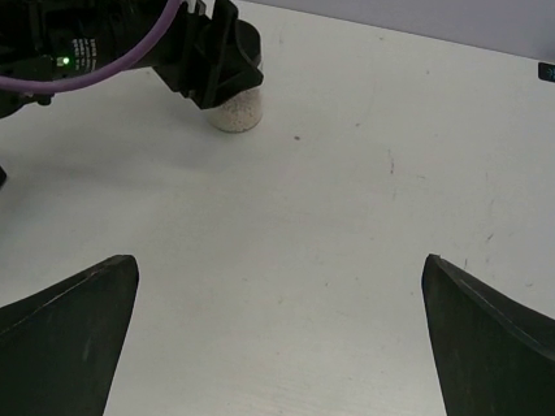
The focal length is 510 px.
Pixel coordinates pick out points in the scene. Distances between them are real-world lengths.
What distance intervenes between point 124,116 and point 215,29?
0.721ft

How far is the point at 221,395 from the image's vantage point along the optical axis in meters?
0.433

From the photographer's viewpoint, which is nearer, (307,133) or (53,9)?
(53,9)

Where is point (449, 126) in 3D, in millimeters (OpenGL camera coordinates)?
(202, 96, -592)

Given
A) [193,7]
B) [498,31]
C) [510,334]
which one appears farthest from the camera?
[498,31]

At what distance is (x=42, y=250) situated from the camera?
1.662ft

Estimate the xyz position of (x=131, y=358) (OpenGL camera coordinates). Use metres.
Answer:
(-0.128, -0.132, -0.450)

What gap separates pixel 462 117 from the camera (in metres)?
0.600

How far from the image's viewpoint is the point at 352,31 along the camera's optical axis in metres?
0.679

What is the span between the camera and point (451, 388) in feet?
0.402

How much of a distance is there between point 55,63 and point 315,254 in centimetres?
28.1

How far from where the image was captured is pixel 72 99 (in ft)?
2.009

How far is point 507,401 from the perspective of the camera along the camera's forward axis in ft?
0.294

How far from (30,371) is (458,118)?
1.916ft

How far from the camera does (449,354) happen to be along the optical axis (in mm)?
125

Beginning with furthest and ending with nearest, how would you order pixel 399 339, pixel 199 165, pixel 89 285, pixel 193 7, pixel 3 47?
pixel 199 165 → pixel 399 339 → pixel 193 7 → pixel 3 47 → pixel 89 285

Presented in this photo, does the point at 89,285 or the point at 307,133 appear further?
the point at 307,133

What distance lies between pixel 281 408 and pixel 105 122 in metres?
0.373

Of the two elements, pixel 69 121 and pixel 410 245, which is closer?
pixel 410 245

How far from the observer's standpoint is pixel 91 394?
121 mm

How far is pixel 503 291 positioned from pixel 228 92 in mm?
329

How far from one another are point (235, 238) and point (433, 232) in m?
0.202

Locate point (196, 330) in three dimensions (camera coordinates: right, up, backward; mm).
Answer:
(-73, -111, -463)
